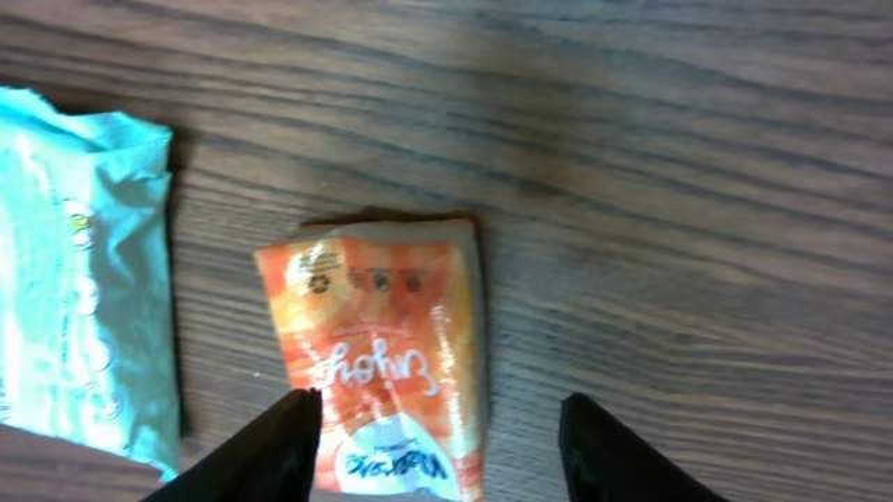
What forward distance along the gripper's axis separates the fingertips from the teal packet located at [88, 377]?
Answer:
30 millimetres
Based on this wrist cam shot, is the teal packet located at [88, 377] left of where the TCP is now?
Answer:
Yes
